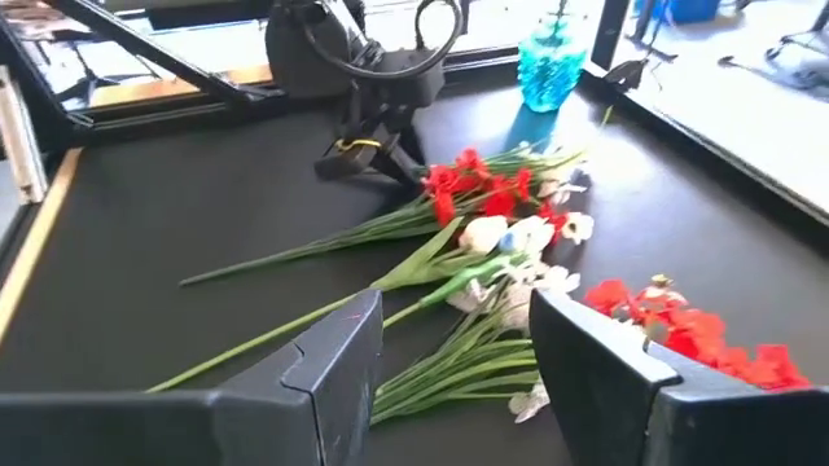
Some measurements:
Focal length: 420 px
[request] how far away is the green stem at column 237, row 351 from the camera in this shot
No need to be exact. Don't use digits.
[reply] twelve inches
[request] how far away is the white bloom at column 485, row 231 from the camera in this shot
No need to be exact. Don't use digits.
[reply] fifteen inches
[request] How far left or right of the fingertips is the green stem at column 237, row 351? No need to be exact. Don't use digits.
[reply] six inches left
